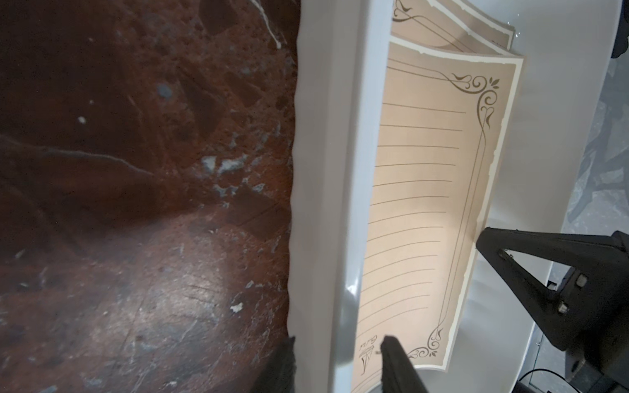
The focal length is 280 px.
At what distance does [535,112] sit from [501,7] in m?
0.087

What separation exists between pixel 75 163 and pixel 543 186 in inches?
12.16

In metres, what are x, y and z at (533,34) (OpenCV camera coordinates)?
(0.180, -0.124, 0.211)

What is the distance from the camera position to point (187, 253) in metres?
0.130

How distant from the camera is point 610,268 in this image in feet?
0.467

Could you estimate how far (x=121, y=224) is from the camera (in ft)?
0.374

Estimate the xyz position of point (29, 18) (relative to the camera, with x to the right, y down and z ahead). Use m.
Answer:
(-0.083, -0.049, 0.089)

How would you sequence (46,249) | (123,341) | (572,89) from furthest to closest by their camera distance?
(572,89), (123,341), (46,249)

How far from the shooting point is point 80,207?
0.348 ft

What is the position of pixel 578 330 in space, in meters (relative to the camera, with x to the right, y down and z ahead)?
(0.162, 0.077, 0.157)

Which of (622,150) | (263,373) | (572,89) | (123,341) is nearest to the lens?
(263,373)

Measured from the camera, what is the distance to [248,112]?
129 mm

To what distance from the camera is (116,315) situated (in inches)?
4.77

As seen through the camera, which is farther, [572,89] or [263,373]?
[572,89]

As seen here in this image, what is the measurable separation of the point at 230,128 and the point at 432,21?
13.9 centimetres

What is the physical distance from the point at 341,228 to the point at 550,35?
253mm

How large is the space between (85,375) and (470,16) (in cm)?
28.1

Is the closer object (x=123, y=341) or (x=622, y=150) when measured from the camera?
(x=123, y=341)

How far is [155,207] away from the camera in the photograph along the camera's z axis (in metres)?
0.119

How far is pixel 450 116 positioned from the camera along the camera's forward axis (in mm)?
192

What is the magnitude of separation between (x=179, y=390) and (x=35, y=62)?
140 mm

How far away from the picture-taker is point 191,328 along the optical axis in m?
0.140
